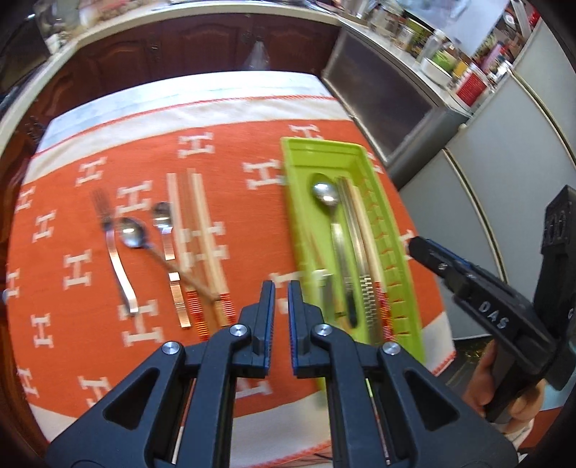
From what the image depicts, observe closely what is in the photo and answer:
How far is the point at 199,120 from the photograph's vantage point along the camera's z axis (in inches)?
11.63

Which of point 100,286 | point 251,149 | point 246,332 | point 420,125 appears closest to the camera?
point 246,332

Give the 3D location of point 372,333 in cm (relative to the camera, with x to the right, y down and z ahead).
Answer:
(10.3, 11.9, 21.6)

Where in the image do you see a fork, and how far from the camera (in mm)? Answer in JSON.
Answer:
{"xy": [115, 252], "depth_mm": 195}

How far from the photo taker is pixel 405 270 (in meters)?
0.21

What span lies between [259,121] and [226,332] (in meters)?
0.32

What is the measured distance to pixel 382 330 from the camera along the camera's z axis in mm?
217

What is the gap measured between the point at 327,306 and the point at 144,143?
32.3cm

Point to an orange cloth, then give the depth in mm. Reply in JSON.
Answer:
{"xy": [233, 151], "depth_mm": 281}

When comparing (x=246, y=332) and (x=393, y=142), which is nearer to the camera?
(x=246, y=332)

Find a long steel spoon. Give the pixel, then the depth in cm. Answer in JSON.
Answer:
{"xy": [325, 194], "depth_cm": 26.4}

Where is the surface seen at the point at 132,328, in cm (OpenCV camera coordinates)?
(-15.0, 10.2, 17.0)

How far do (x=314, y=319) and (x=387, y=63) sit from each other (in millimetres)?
807

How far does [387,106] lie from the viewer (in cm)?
62.0

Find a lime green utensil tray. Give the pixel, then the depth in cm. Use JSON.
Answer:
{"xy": [293, 187], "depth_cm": 22.5}

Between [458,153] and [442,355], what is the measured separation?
49.6cm

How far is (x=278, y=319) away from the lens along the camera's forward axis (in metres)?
0.21

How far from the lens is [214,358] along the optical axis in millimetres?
61

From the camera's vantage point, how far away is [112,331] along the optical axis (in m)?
0.16

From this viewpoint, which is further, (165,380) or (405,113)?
(405,113)

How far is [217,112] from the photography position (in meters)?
0.31
